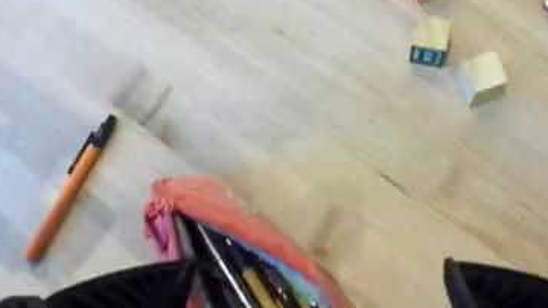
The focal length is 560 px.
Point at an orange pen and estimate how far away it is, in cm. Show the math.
Location: (79, 170)
Opposite edges: (30, 259), (109, 116)
Span in the image = sqrt((109 - 30)**2 + (259 - 116)**2) = 163 px
True span ~ 14.1 cm
Distance from the camera = focal length * true span / span in the image = 560 * 14.1 / 163 = 48.4 cm
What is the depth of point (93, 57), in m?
0.520
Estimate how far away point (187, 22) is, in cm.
52.1
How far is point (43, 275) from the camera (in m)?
0.478
